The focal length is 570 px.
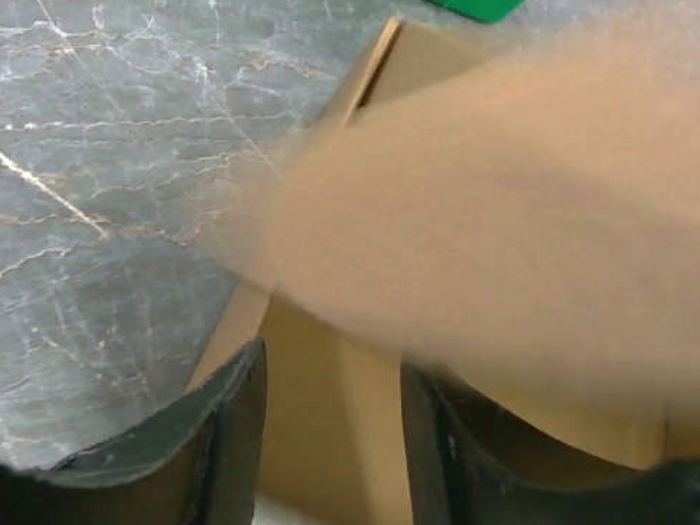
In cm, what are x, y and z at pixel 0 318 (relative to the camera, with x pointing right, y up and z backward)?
(-11.8, -1.9, -18.8)

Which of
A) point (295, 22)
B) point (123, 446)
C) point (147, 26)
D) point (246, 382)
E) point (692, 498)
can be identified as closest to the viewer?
point (692, 498)

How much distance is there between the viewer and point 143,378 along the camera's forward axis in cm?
20.3

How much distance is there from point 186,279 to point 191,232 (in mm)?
20

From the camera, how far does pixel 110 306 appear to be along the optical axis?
0.675 feet

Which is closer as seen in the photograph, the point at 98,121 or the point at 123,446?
the point at 123,446

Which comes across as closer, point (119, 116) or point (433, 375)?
point (433, 375)

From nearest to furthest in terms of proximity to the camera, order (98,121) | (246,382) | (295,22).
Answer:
(246,382)
(98,121)
(295,22)

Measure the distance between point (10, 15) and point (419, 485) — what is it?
23.1cm

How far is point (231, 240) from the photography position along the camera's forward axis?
23.6 centimetres

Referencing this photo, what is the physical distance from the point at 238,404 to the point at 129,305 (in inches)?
4.45

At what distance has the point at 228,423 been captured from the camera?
4.11 inches

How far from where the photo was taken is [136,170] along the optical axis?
22.6 cm

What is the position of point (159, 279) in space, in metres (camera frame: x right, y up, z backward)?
(-0.074, -0.007, -0.217)

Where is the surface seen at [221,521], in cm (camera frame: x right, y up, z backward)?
(-2.3, -4.6, -9.9)

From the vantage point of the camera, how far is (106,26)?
0.239m

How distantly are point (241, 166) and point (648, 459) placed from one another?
189 mm

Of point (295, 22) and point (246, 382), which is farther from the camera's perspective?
point (295, 22)

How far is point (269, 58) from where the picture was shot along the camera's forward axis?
27.4cm

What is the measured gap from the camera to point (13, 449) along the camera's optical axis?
0.178 meters

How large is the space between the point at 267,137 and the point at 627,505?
9.36 inches

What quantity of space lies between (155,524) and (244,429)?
0.058 metres

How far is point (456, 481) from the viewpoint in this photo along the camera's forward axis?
0.288 feet
